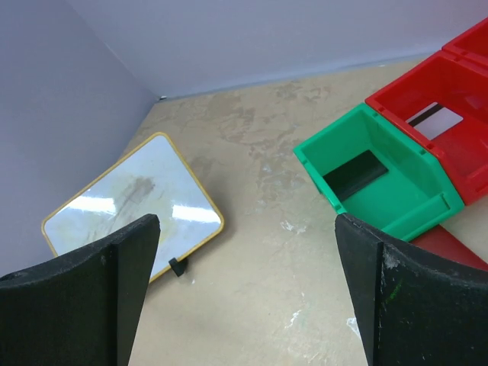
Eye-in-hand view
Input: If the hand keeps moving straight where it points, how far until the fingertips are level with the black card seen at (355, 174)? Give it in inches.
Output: 8.4
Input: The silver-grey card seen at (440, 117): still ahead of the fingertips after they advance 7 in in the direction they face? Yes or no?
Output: Yes.
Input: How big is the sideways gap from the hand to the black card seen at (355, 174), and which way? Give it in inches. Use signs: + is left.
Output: -6.3
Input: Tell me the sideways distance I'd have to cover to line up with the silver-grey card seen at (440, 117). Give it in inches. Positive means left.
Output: -11.1
